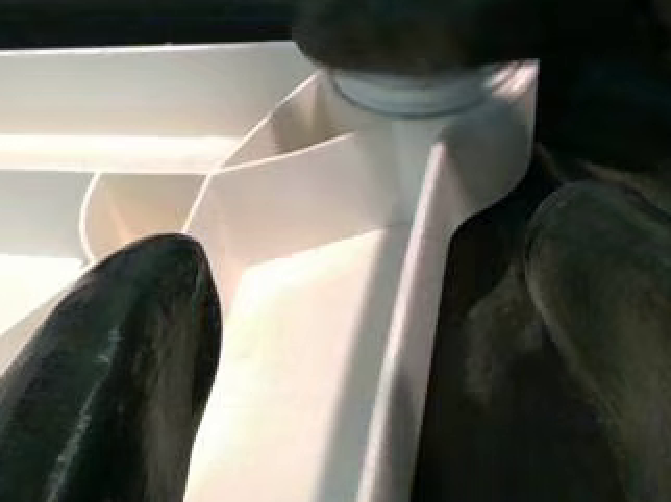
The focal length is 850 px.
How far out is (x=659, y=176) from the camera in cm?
20.9

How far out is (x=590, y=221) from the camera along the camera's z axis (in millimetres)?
91

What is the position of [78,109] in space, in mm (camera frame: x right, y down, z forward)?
(-75, -41, 241)

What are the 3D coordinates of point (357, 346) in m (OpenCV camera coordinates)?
(0.004, 0.019, 0.178)

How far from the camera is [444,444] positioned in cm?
16.8

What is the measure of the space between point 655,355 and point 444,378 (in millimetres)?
106

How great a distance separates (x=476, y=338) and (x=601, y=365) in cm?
9.8

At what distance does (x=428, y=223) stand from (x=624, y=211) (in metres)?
0.097

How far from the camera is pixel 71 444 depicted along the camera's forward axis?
0.204 ft

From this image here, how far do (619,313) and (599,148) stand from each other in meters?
0.148

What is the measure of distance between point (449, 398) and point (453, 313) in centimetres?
2.4

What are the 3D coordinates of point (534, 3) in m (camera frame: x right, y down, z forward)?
(0.038, -0.047, 0.157)

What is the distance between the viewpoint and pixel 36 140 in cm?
25.1

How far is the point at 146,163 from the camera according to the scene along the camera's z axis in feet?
0.778

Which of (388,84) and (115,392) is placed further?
(388,84)

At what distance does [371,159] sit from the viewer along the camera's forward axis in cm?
19.6

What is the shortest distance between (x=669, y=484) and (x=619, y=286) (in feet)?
0.058

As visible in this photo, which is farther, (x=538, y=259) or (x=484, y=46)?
(x=484, y=46)

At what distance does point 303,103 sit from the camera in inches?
8.17

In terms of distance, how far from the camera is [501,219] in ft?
0.716

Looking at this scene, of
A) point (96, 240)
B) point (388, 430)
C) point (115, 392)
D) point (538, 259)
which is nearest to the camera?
point (115, 392)

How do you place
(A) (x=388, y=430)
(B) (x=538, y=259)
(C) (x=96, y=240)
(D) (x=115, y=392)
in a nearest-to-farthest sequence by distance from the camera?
1. (D) (x=115, y=392)
2. (B) (x=538, y=259)
3. (A) (x=388, y=430)
4. (C) (x=96, y=240)

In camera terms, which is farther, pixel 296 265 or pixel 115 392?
pixel 296 265
